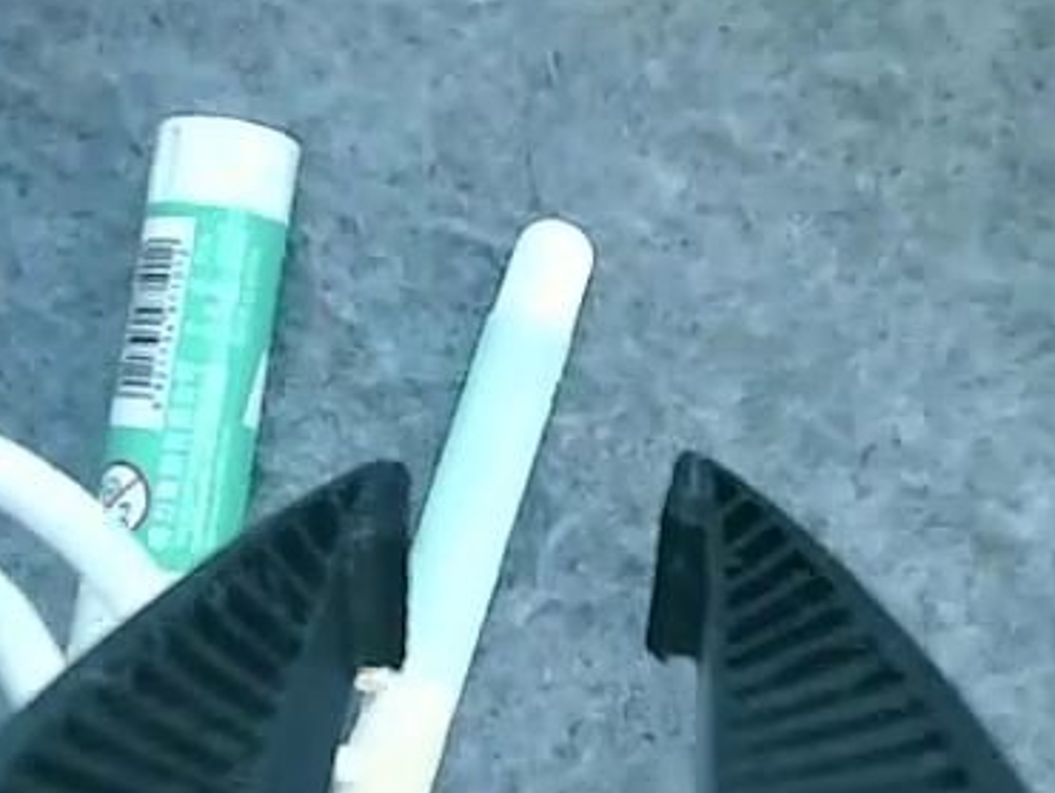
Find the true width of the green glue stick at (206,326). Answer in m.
0.019 m
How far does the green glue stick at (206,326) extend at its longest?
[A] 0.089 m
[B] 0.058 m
[B] 0.058 m
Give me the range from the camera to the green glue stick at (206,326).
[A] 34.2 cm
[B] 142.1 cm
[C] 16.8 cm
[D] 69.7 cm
[C] 16.8 cm
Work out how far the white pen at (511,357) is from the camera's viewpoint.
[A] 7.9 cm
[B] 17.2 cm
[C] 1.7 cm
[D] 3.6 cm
[B] 17.2 cm
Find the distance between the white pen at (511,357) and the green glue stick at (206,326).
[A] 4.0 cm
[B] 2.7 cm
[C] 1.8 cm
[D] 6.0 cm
[A] 4.0 cm
